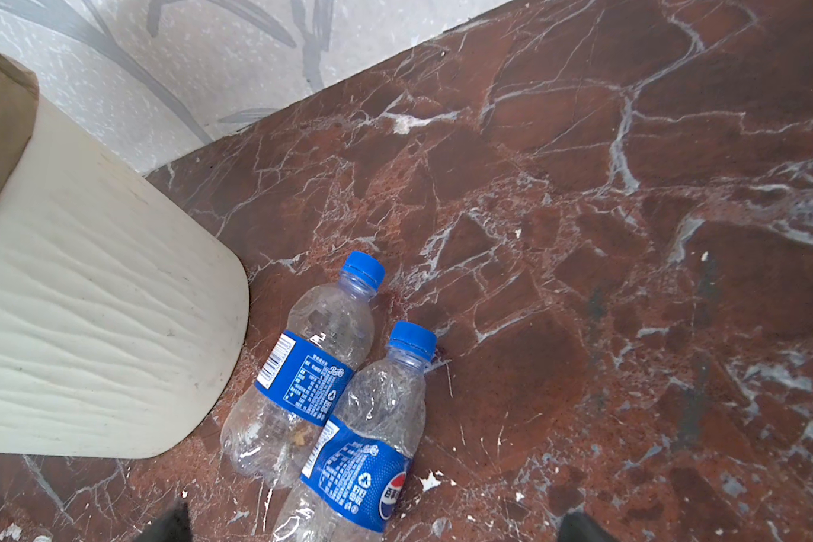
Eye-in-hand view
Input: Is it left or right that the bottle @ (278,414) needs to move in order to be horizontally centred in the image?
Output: right
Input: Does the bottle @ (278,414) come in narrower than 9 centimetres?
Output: yes
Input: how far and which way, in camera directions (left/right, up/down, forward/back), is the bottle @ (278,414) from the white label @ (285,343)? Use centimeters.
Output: 0.2 centimetres to the left / 4.0 centimetres down / 1.5 centimetres back
